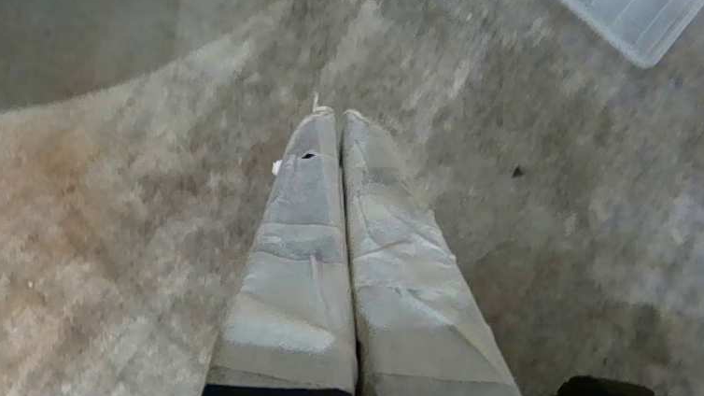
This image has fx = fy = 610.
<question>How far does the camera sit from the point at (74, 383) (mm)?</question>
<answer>565 millimeters.</answer>
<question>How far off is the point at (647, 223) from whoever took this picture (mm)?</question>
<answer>689 millimeters.</answer>
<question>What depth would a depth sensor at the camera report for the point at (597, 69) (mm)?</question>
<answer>698 millimeters.</answer>
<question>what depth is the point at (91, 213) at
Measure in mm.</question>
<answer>583 millimeters.</answer>
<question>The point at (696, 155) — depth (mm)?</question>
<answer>708 millimeters.</answer>
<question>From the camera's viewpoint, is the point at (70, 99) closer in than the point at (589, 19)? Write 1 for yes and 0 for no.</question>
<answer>1</answer>
